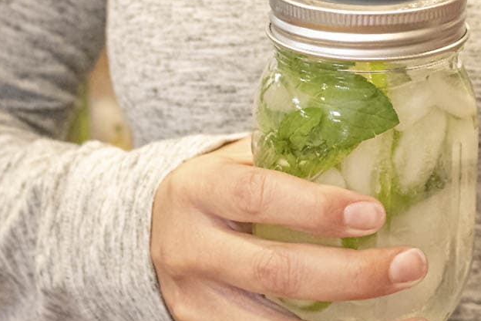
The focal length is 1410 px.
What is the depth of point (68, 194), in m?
0.611
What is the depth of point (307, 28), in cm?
49.5
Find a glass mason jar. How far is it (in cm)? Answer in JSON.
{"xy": [377, 126], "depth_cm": 49.4}
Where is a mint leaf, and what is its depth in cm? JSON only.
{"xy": [322, 117], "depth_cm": 49.9}
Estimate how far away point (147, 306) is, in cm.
57.6
